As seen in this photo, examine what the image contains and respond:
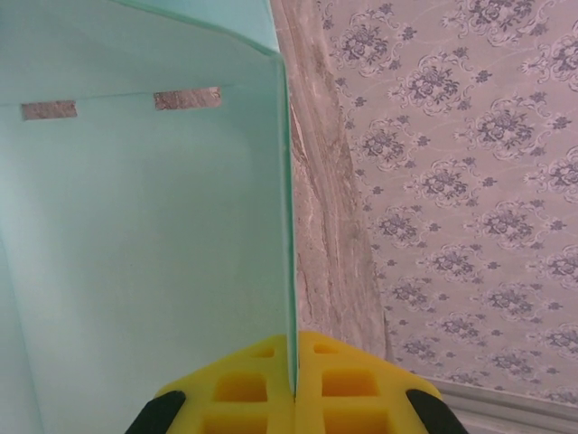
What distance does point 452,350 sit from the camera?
543mm

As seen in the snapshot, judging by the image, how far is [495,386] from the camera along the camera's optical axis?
54.2cm

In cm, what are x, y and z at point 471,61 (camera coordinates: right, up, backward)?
(18.2, 15.7, -35.1)

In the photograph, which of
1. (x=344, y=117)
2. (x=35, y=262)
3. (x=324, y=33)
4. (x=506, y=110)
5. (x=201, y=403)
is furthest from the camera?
(x=344, y=117)

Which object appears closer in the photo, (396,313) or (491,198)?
(491,198)

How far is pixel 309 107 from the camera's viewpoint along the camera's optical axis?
0.34m

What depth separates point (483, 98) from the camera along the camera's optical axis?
14.25 inches

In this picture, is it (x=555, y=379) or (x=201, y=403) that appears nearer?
(x=201, y=403)

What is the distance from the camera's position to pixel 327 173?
1.213 ft

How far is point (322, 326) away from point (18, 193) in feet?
0.94

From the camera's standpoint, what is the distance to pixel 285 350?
0.08 metres

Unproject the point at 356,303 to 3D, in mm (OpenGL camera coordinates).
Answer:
(80, -104, -429)

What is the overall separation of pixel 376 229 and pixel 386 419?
1.479 feet

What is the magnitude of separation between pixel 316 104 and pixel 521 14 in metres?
0.20

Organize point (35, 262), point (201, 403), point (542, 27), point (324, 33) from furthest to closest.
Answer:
point (324, 33), point (542, 27), point (35, 262), point (201, 403)

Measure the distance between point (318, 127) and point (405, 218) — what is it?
0.19m

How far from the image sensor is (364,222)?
458 mm

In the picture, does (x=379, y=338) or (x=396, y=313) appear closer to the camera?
(x=379, y=338)

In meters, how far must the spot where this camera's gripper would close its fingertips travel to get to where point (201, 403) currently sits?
0.04

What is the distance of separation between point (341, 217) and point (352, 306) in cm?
10.8

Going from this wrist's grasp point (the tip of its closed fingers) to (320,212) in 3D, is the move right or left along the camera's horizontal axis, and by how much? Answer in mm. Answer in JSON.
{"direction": "right", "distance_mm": 29}

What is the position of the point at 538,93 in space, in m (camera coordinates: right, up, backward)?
(0.242, 0.120, -0.340)

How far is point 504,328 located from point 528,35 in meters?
0.37

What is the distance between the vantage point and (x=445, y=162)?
41.0 cm

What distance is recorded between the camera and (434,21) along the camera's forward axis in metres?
0.35

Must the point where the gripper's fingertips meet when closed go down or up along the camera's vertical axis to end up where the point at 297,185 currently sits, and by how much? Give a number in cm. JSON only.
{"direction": "up", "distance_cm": 6.4}

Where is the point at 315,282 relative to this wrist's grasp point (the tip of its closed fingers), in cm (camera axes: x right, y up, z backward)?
(2.3, -2.7, -24.7)
